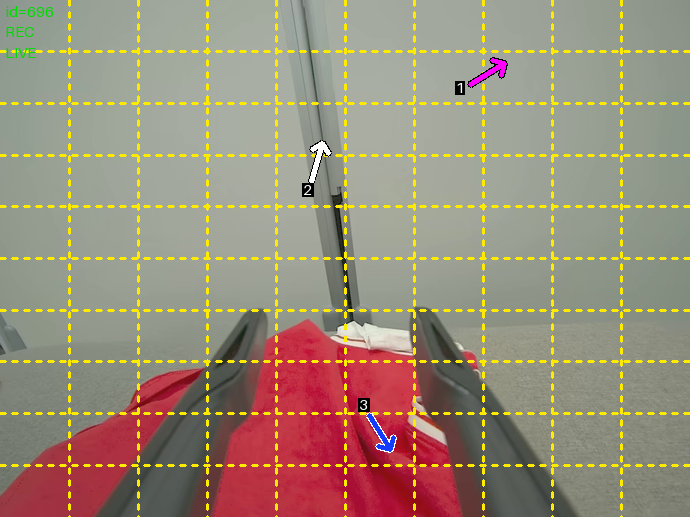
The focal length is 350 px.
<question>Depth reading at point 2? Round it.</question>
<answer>27 in</answer>
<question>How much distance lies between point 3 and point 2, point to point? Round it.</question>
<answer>23 in</answer>
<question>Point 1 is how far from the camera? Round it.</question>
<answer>24 in</answer>
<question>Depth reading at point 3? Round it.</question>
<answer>9 in</answer>
